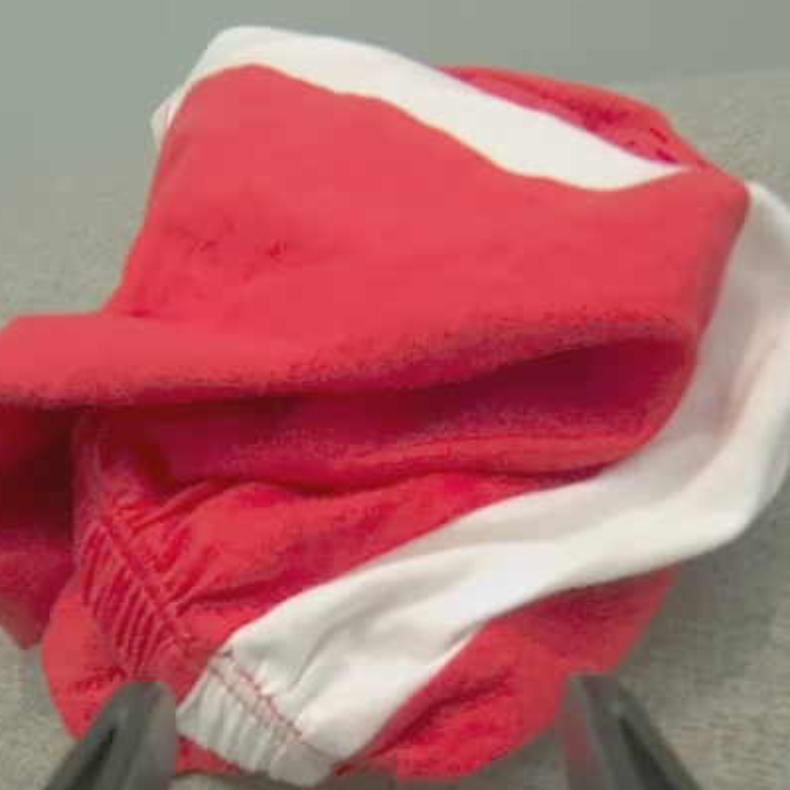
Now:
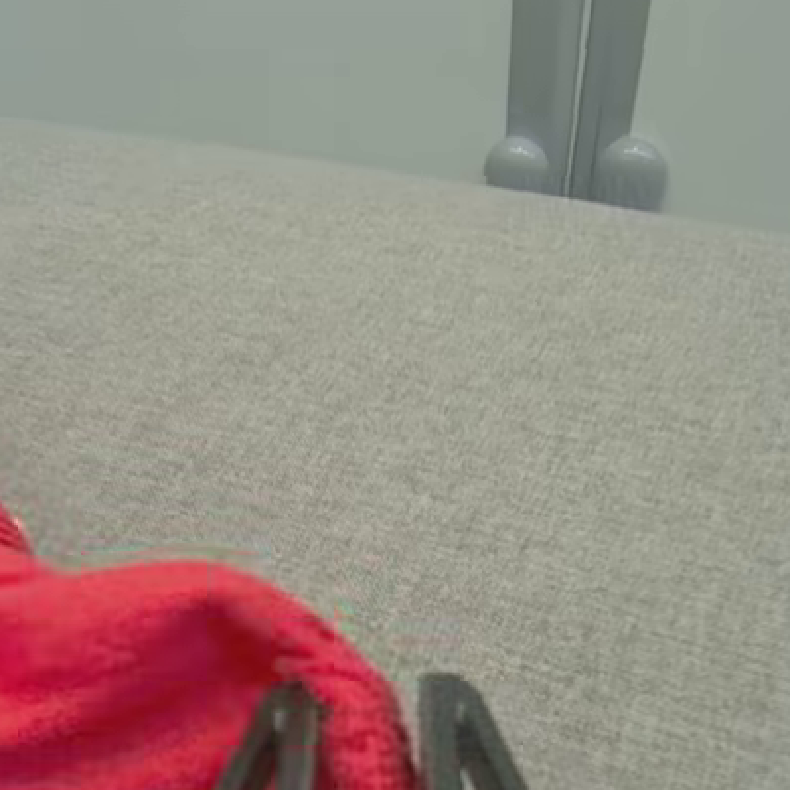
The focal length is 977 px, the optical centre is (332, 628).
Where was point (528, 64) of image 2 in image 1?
out of view
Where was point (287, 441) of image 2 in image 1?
out of view
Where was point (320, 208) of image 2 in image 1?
out of view
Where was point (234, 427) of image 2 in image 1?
out of view
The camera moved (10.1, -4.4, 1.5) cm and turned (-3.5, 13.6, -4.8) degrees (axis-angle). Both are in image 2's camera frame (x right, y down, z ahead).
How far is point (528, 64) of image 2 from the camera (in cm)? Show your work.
In image 1: out of view, so can't triangulate
Depth ≈ 54.2 cm
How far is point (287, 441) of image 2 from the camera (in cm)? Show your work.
In image 1: out of view, so can't triangulate
Depth ≈ 20.3 cm
